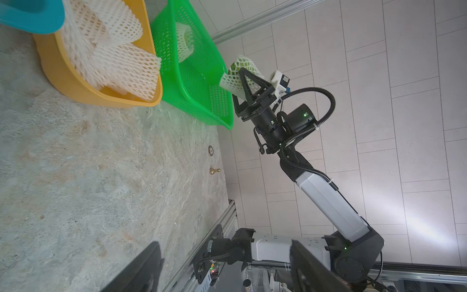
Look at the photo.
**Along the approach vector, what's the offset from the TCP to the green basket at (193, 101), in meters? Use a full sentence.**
Measured along the approach axis, the fingertips are short of the green basket at (193, 101) by 0.325 meters.

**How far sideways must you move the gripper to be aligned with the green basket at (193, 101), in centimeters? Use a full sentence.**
The horizontal offset in the image from the tool tip to the green basket at (193, 101) is 7.7 centimeters left.

